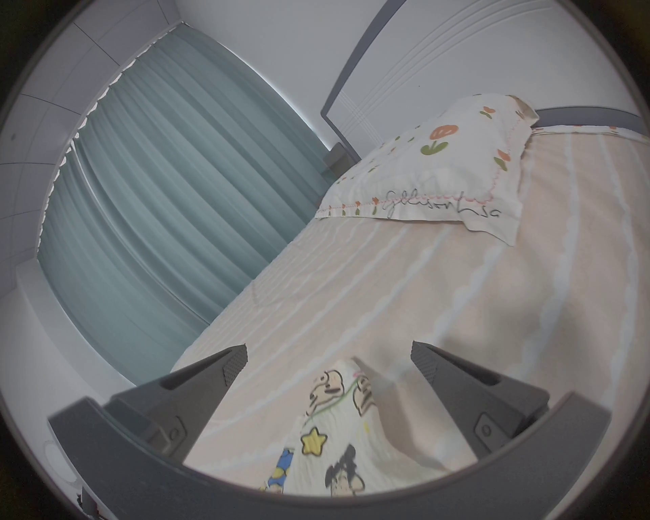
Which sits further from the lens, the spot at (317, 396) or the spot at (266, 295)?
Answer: The more distant is the spot at (266, 295).
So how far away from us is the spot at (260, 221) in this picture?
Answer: The depth is 120.4 centimetres.
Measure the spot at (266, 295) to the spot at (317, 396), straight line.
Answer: roughly 45.5 centimetres
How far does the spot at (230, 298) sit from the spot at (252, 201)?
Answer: Estimated: 75.8 centimetres.
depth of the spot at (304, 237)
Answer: Roughly 77.3 centimetres from the viewpoint.
